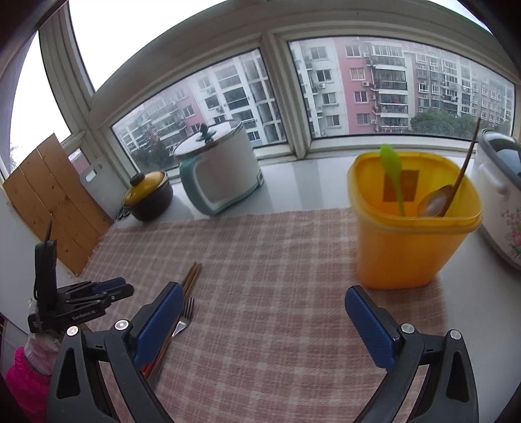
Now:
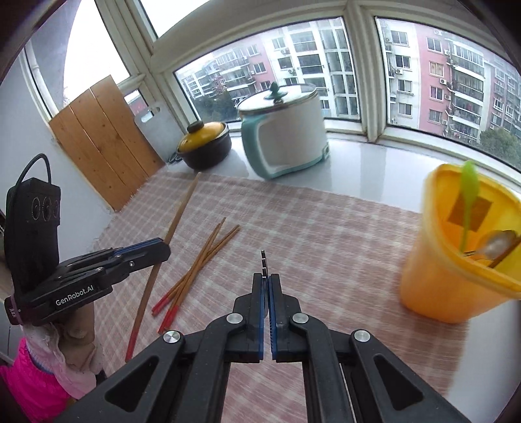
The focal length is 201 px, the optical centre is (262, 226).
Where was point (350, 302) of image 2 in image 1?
[316, 301]
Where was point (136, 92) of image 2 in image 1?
[78, 150]
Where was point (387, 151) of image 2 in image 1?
[318, 162]
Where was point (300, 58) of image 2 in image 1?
[225, 94]
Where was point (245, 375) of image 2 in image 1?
[242, 396]
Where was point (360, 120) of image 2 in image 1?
[287, 142]
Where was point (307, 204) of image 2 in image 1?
[252, 228]
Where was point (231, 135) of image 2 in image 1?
[171, 182]
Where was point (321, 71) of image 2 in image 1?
[247, 103]
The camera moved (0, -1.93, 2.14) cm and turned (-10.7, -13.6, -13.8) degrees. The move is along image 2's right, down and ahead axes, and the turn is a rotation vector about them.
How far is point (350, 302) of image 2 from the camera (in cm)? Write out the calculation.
Same point in image 1: (316, 301)
Lens distortion: too large to triangulate
Estimated depth ≈ 21.6 cm
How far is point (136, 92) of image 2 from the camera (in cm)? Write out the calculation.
Same point in image 1: (78, 150)
Lens distortion: too large to triangulate
Estimated depth ≈ 53.7 cm
